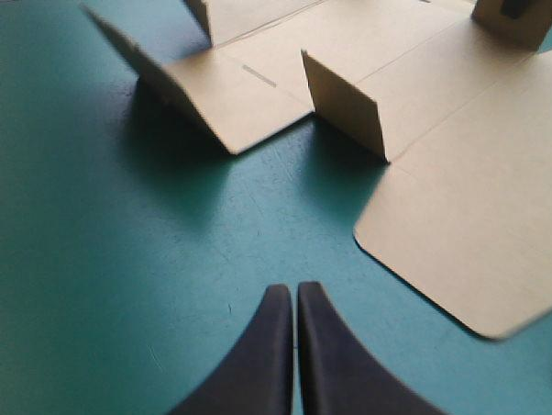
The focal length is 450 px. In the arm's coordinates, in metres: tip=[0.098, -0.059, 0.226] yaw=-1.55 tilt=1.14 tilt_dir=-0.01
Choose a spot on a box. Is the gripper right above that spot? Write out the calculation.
Box: pixel (477, 184)
Where the gripper would land: below the picture
Gap right in the picture: about 0.180 m
Gap up in the picture: about 0.231 m
Picture right, in the arm's axes = (cos(yaw), sin(yaw)) = (cos(-1.55), sin(-1.55)) = (0.021, -1.000)
Picture up, in the arm's axes = (-sin(yaw), cos(yaw)) = (1.000, 0.021)
Move = gap right * picture right + gap up * picture up = 0.180 * (0.021, -1.000) + 0.231 * (1.000, 0.021) = (0.235, -0.175) m
Target = tip + move = (0.098, -0.059) + (0.235, -0.175) = (0.333, -0.234) m
Distance to move = sqrt(0.235^2 + (-0.175)^2) = 0.293 m
Lined up (within 0.02 m)? 0.293 >= 0.02, so no
